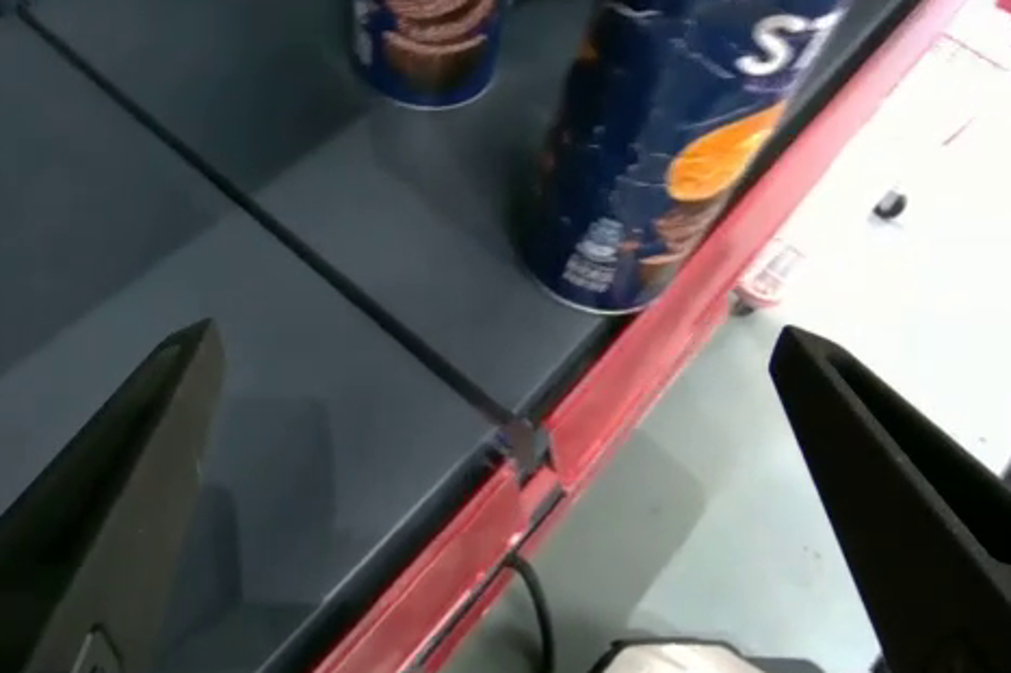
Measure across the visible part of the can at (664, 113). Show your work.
True size ~ 5.8 cm
Endpoints: (577, 62), (747, 161)
Size in pixels = sqrt((747 - 577)**2 + (161 - 62)**2) = 197 px
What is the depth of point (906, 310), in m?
1.523
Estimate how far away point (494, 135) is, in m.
0.309
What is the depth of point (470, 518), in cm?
23.8
